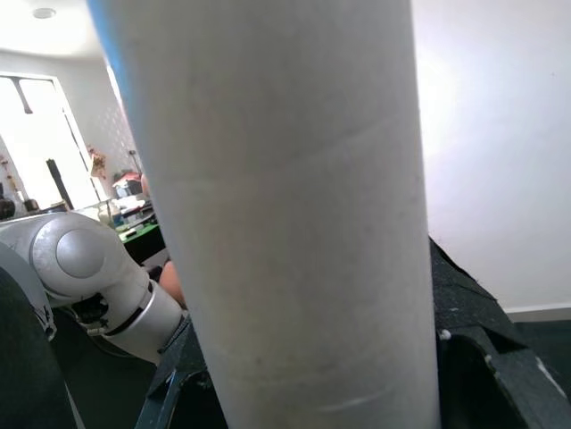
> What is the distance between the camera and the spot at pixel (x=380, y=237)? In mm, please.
The depth is 61 millimeters.
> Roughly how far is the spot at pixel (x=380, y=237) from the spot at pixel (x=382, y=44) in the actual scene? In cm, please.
Just about 3.0 centimeters.
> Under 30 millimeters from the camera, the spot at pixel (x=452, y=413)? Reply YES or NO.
NO.
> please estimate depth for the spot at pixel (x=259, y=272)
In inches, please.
Roughly 2.4 inches.
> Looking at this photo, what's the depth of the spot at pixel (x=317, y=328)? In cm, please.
The depth is 6.0 centimeters.
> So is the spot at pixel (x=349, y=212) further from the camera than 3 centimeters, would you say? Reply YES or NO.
YES.
